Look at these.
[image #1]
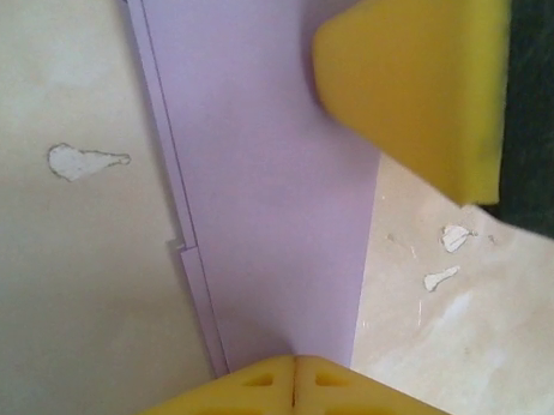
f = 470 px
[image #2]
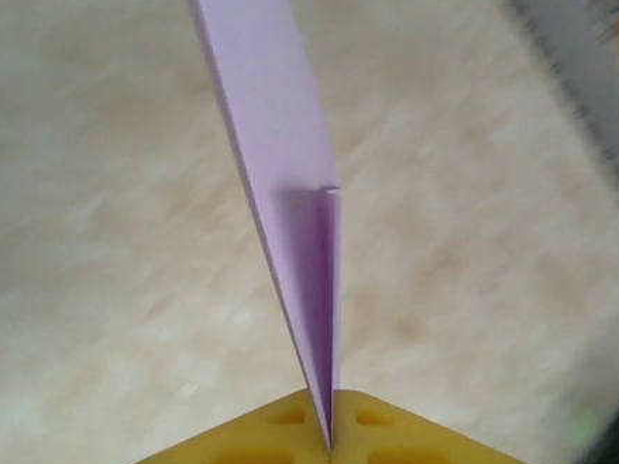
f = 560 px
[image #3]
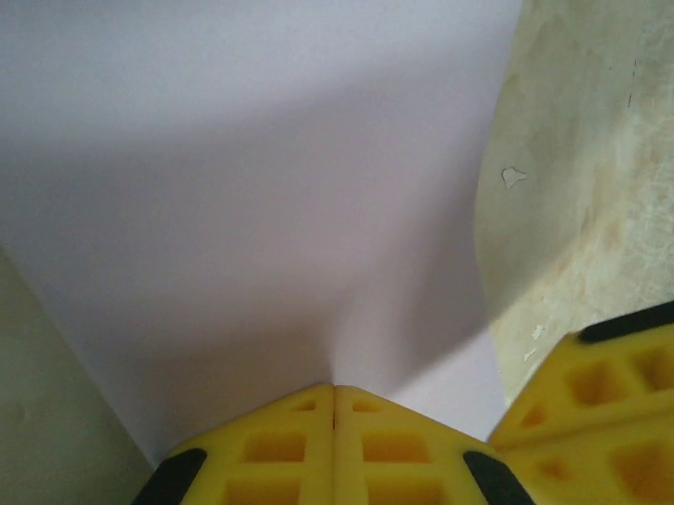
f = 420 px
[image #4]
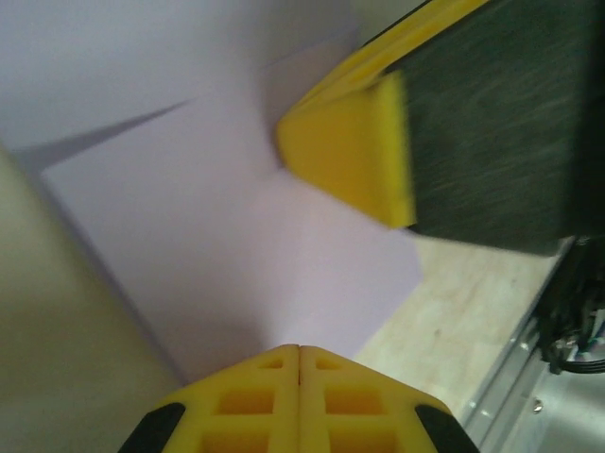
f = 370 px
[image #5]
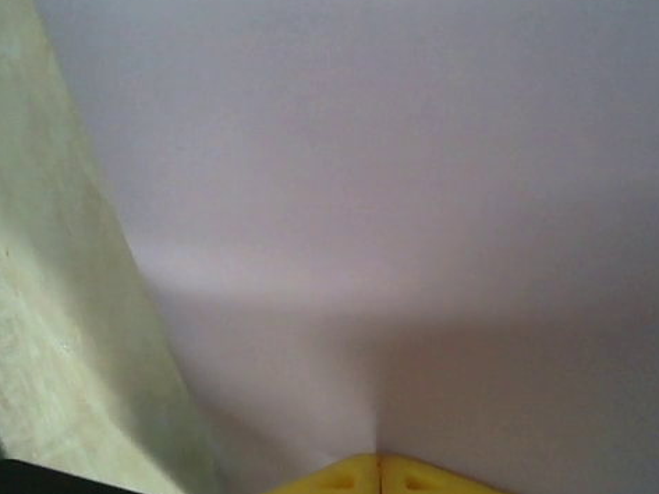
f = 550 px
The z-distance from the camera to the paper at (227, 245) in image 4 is 10 centimeters.
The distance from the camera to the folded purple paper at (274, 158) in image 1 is 9 centimeters.
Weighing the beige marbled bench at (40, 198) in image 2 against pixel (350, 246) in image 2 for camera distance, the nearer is the beige marbled bench at (40, 198) in image 2.
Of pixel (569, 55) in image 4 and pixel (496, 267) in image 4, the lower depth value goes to pixel (569, 55) in image 4.
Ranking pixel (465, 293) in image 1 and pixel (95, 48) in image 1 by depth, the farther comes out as pixel (465, 293) in image 1.
